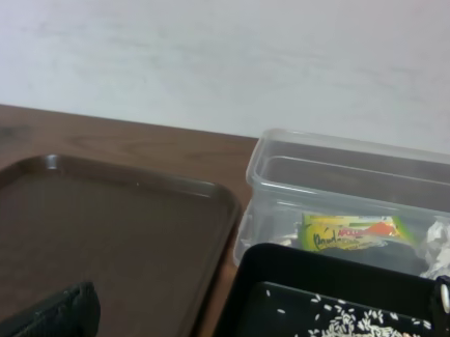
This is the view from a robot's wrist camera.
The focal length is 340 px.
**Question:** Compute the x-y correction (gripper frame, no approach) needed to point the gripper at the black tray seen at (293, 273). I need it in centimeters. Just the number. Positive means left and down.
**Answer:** -3, 13

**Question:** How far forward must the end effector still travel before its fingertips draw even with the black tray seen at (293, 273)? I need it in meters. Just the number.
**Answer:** 0.18

